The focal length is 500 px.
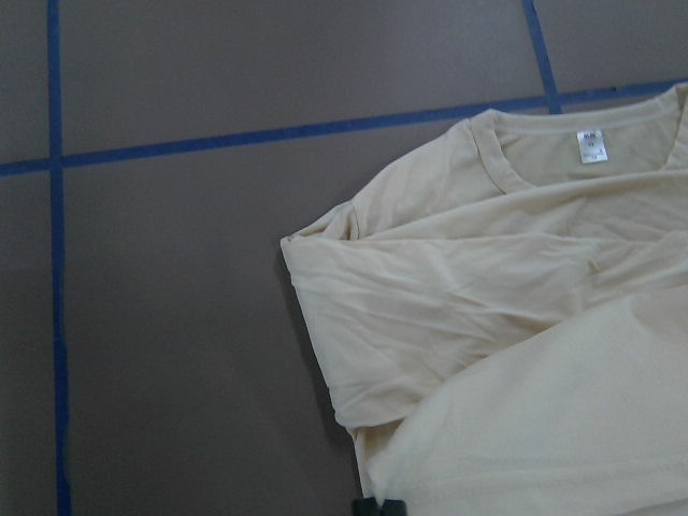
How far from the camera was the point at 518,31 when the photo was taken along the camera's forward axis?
419mm

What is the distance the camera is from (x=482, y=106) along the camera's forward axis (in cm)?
40.3

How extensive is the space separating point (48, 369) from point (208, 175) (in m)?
0.182

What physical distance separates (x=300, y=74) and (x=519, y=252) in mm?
224

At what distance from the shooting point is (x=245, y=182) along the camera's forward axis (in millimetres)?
389

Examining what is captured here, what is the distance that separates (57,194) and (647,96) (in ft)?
1.564

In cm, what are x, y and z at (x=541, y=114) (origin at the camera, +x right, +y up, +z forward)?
(15.8, 11.8, 40.1)

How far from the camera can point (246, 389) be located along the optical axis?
13.93 inches

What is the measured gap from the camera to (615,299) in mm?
347

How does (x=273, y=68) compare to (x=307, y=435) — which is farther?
(x=273, y=68)

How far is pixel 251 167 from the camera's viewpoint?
39.2 cm

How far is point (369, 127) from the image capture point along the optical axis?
15.67 inches

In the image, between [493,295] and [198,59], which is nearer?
[493,295]

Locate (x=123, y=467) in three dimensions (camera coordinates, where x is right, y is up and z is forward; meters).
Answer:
(-0.152, -0.142, 0.343)

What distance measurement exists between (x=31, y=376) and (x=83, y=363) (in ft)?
0.124

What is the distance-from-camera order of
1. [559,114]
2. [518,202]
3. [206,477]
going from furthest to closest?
1. [559,114]
2. [518,202]
3. [206,477]

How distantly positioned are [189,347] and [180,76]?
221 millimetres

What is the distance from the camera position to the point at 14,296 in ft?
1.216

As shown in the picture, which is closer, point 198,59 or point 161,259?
point 161,259

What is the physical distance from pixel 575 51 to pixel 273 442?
0.391 meters

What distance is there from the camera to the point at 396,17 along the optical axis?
1.384ft

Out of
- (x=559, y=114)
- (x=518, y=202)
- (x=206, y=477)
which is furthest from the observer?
(x=559, y=114)

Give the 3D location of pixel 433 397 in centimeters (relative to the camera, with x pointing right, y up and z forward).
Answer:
(5.6, -8.6, 31.6)
